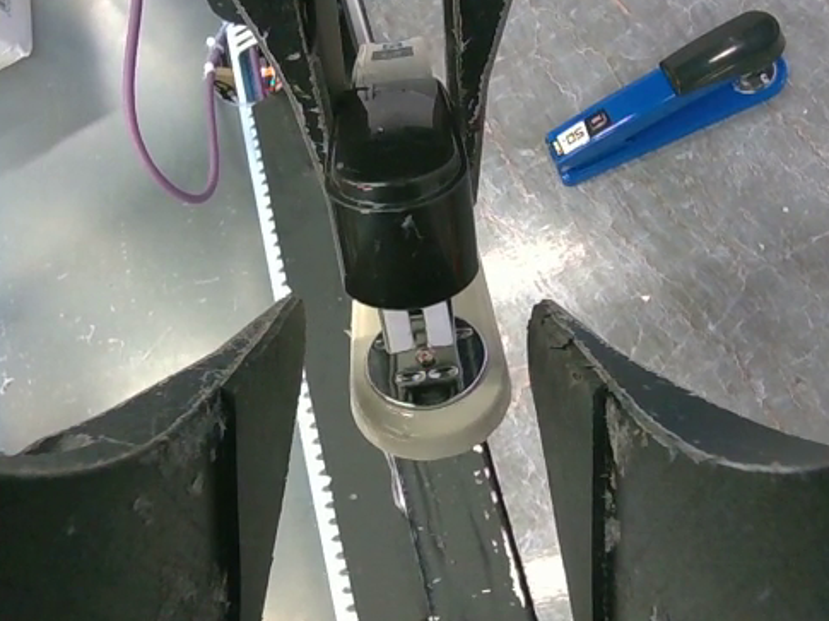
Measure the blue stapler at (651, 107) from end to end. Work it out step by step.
Physical span ≈ 14.5 cm
Edges: (551, 158), (783, 42)
Span in pixels = sqrt((783 - 551)^2 + (158 - 42)^2) = 259 px
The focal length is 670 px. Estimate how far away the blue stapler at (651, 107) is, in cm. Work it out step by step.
Distance from the camera = focal length * physical span / span in pixels = 670 * 14.5 / 259 = 37.5 cm
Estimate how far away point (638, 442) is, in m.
0.074
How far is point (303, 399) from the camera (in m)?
0.484
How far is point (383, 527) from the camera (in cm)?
43.9
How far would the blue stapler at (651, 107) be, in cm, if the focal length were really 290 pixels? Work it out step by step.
Distance from the camera = focal length * physical span / span in pixels = 290 * 14.5 / 259 = 16.2 cm
